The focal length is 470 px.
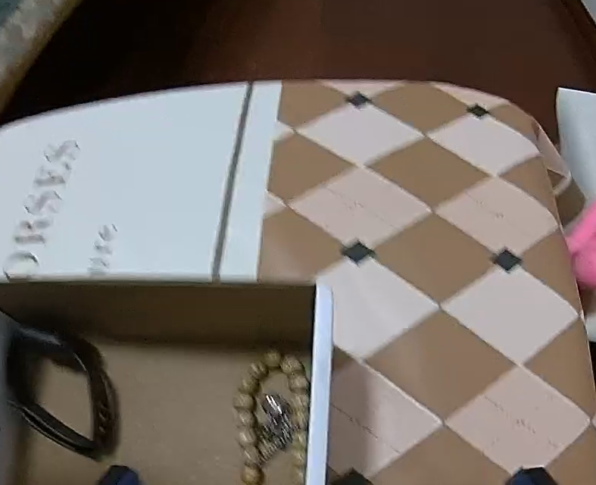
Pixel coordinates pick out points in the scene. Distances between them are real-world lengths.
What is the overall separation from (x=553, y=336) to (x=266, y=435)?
0.155m

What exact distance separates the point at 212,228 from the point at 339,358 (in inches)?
4.08

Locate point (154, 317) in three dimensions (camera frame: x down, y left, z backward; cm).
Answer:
(3.2, 6.5, -20.3)

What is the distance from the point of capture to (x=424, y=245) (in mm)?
247

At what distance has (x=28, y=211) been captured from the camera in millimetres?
288

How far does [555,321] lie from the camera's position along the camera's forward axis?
0.219m

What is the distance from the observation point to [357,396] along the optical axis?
20.9cm

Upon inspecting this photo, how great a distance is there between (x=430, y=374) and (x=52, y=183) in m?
0.274

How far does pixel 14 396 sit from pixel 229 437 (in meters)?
0.117

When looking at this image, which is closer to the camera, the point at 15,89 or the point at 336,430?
the point at 336,430

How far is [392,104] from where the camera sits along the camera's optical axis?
305 millimetres

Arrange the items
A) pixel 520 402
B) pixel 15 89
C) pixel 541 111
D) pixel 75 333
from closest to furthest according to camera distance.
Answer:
pixel 520 402
pixel 75 333
pixel 15 89
pixel 541 111

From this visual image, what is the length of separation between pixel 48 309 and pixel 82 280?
0.044m

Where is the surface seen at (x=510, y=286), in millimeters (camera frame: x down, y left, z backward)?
(20, -113, -231)

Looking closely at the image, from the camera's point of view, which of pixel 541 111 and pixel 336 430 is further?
pixel 541 111

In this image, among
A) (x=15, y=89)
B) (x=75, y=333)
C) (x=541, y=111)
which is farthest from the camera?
(x=541, y=111)

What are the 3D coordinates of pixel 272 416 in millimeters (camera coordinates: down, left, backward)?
(78, 12, -201)

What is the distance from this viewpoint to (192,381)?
0.217 meters

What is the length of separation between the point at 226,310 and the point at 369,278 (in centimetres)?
8.4

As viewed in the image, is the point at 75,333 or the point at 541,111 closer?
the point at 75,333

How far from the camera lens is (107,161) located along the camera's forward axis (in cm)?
30.1

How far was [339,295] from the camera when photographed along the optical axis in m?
0.236

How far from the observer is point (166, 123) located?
1.025 ft
